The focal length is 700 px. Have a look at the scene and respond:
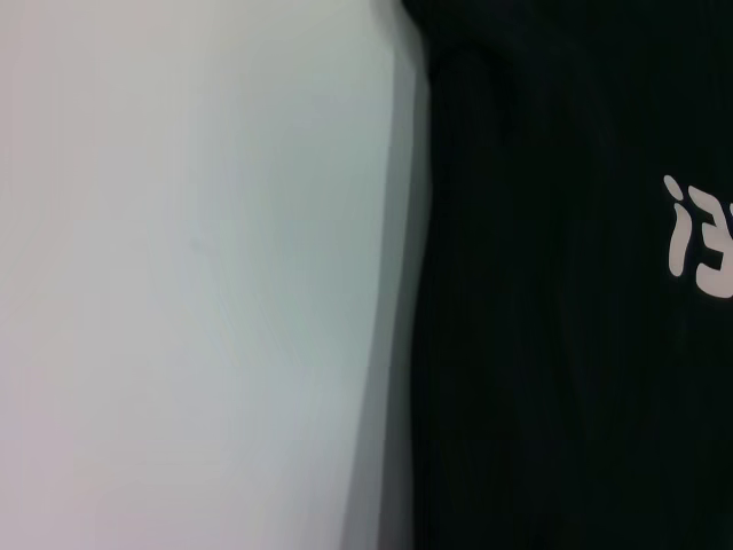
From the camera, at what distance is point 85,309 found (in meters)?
0.153

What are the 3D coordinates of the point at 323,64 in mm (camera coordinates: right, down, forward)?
(-11, -66, 214)

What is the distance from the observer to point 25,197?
5.94 inches

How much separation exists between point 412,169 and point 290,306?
0.070m

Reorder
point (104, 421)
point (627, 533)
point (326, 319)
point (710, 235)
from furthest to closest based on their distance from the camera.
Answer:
point (710, 235) → point (627, 533) → point (326, 319) → point (104, 421)

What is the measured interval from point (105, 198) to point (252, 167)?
42mm

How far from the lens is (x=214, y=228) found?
17.7cm

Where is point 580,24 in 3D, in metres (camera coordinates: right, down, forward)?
(0.096, -0.111, 0.306)

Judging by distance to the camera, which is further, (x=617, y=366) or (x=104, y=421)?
(x=617, y=366)

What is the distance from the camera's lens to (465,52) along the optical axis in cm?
23.7

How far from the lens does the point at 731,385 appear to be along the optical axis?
0.311 meters

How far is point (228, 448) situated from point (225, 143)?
79mm

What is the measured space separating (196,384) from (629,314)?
0.586 feet

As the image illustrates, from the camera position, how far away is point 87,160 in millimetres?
161

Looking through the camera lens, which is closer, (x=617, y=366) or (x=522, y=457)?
(x=522, y=457)

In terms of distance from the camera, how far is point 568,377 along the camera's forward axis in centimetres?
23.3

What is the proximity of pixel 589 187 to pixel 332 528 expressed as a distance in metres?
0.162

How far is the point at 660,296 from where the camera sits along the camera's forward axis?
291 mm

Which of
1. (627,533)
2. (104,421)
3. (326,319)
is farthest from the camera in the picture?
(627,533)

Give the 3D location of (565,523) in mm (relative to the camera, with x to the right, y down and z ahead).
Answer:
(64, 76, 220)

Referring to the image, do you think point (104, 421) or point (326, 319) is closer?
point (104, 421)

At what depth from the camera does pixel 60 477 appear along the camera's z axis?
142mm

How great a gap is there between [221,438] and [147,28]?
0.343 feet
